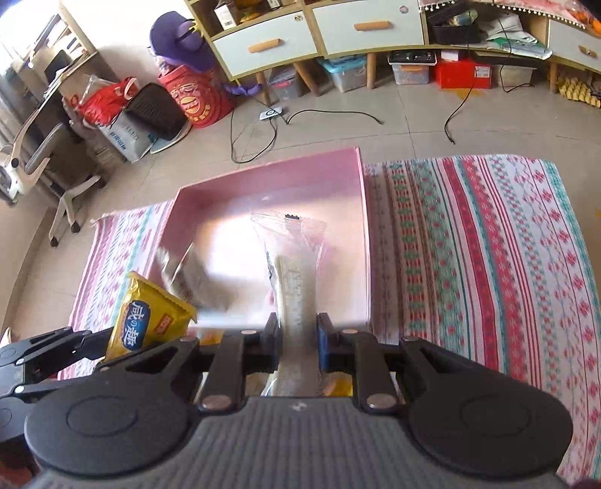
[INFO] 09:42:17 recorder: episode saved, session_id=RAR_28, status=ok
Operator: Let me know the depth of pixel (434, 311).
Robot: It's about 8.9 inches away.
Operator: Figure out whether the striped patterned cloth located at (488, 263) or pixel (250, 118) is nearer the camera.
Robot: The striped patterned cloth located at (488, 263), I think.
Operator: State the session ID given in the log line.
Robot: The session ID is RAR_28.
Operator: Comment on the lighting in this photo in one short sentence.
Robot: The scene is brightly lit, with an especially bright patch in the upper left corner.
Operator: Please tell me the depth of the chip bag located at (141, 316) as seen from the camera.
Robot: Approximately 6.1 inches.
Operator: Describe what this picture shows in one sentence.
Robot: A black gripper is held over a pink bin containing packaged items, set on a striped patterned cloth in a room with a tiled floor and a white-drawered cabinet.
